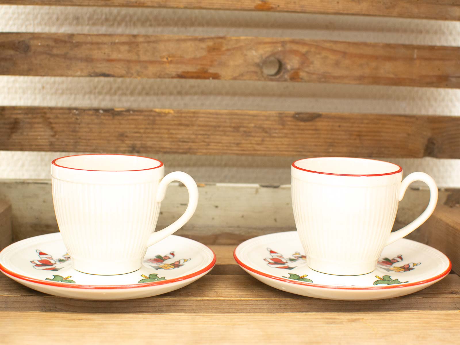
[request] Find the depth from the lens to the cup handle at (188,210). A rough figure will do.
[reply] 48 cm
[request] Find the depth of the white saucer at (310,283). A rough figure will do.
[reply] 46 cm
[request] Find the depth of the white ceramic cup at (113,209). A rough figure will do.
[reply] 46 cm
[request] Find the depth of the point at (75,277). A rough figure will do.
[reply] 47 cm
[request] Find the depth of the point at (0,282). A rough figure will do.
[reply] 49 cm
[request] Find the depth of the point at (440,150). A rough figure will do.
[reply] 62 cm
